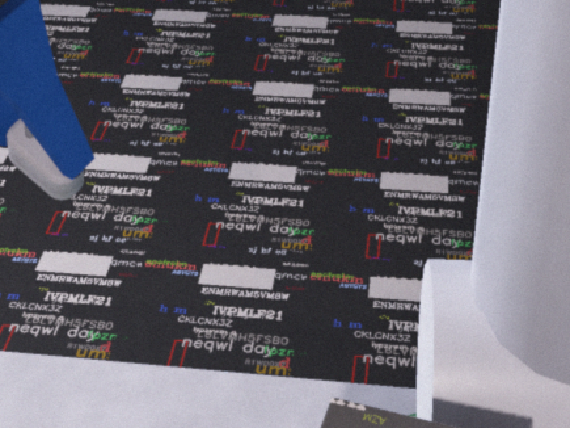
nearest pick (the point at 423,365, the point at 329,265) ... the point at 423,365
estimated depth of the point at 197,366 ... 1.5 m
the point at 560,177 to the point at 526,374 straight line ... 0.1 m
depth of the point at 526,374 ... 0.4 m
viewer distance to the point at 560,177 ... 0.4 m
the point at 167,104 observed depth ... 2.1 m
